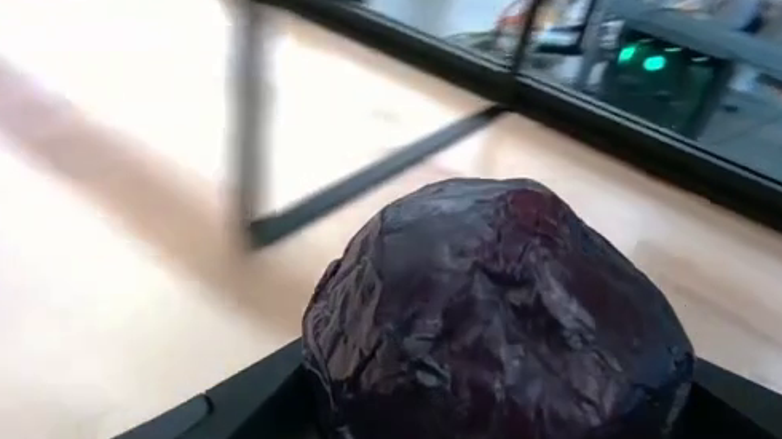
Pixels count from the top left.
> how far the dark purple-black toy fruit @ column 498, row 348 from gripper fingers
0.048 metres
